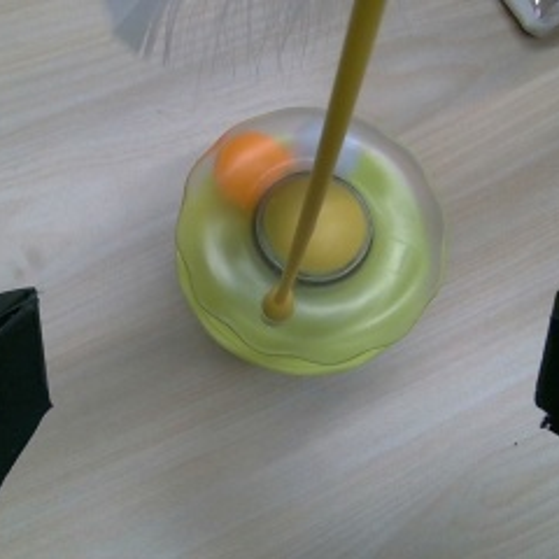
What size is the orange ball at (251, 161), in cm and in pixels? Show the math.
True size ≈ 2.5 cm
Opposite edges: (222, 192), (273, 138)
Size in pixels = √((273 - 222)² + (192 - 138)²) = 74 px
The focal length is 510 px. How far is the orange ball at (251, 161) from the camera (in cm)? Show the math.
Depth = focal length × true size / size in pixels = 510 × 2.5 / 74 = 17.2 cm
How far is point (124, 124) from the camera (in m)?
0.22
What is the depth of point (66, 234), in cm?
20.7
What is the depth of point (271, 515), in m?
0.19
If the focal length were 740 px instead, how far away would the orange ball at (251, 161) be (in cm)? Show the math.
Depth = focal length × true size / size in pixels = 740 × 2.5 / 74 = 25.0 cm
